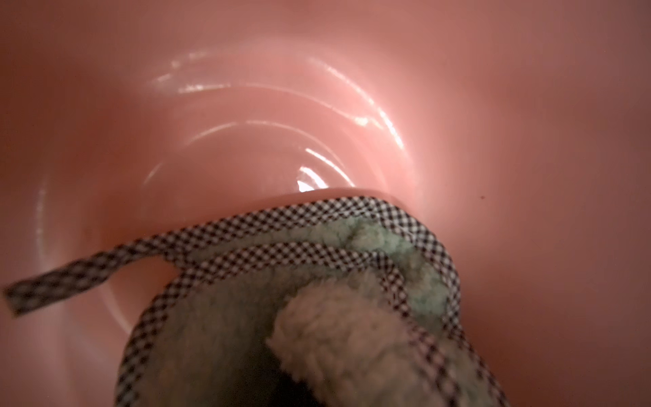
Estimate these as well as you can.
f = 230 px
[request] Compute the depth of pixel 50,364 in camera coordinates. Report lengths in centimeters. Tell me briefly.
[reply] Approximately 8.0 cm.
[request] Estimate the distance from the camera to pixel 89,158. Report lengths in centimeters. Tell me briefly.
[reply] Its depth is about 7.2 cm.
[request] How far back from the lens is pixel 445,209, in centimeters? Tell me briefly.
[reply] About 8.2 cm from the camera.
[request] What's the camera's distance to pixel 129,73, in centimeters? Tell me briefly.
[reply] Depth: 6.9 cm.
[request] Guess how far pixel 176,165 is from the lens. Report lengths in centimeters. Tell me briefly.
[reply] Around 8.0 cm.
[request] What's the depth to pixel 282,189, in centimeters? Tell me briefly.
[reply] That's 8.6 cm.
